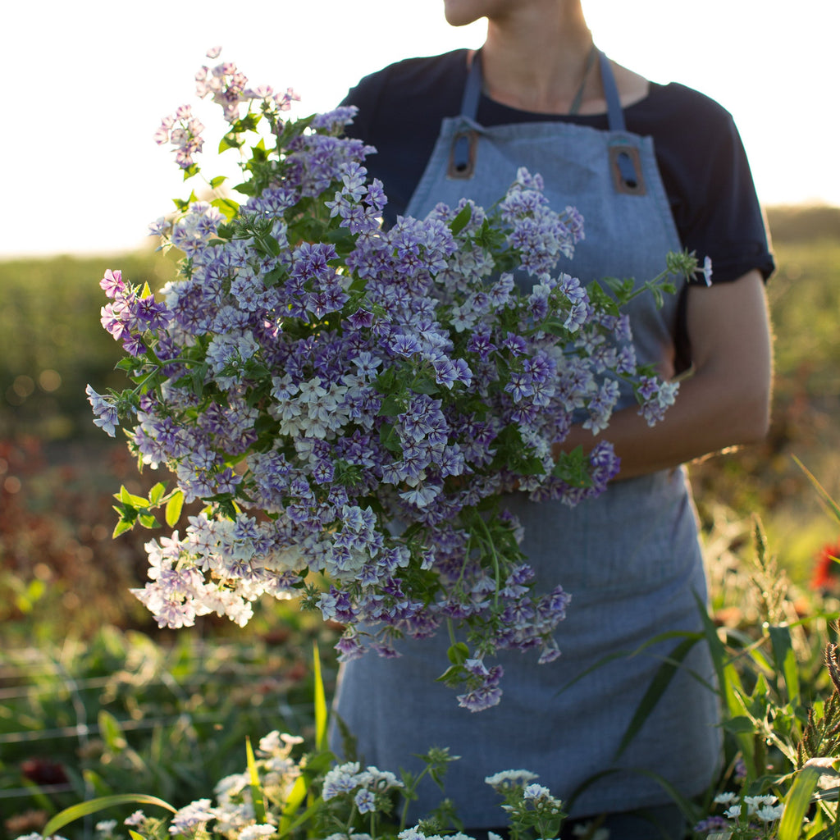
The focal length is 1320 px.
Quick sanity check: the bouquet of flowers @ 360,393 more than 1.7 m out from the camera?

no

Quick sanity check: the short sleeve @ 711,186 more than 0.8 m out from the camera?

yes

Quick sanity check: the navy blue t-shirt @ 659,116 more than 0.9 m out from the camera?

yes

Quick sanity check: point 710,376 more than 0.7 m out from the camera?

yes

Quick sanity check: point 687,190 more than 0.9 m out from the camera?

yes

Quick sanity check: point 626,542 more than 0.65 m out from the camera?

yes

